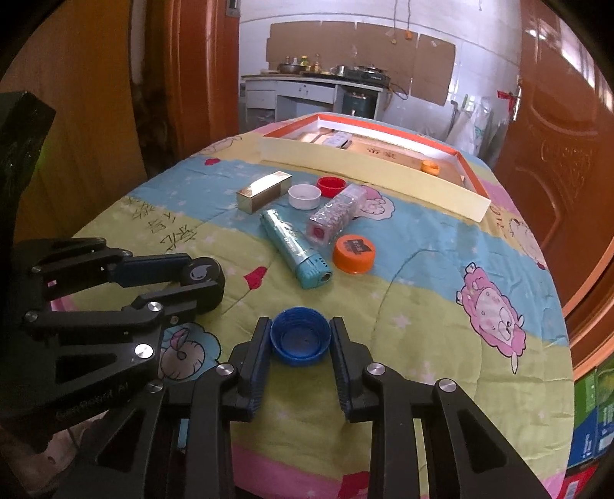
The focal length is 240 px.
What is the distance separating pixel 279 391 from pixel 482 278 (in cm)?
18.4

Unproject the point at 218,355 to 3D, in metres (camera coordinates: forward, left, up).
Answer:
(0.114, 0.044, -0.049)

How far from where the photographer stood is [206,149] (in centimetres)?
31.8

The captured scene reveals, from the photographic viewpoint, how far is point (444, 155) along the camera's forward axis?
1.200 ft

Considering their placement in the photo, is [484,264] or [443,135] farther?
[443,135]

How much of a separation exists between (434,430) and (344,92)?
6.481ft

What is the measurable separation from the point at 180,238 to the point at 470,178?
0.386 meters

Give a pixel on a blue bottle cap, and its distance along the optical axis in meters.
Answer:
(300, 341), 0.118 meters

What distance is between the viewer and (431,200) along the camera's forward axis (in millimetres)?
241

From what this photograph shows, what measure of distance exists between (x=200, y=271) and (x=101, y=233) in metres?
0.148

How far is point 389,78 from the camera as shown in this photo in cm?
130.1

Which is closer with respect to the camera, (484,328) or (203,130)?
(484,328)

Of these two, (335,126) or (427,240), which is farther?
(335,126)

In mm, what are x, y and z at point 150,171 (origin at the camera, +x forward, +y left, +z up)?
(273, 220, 132)

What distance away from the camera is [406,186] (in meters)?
0.244

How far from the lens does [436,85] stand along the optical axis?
134.5 cm

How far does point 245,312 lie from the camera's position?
135mm

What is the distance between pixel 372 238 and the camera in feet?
0.613
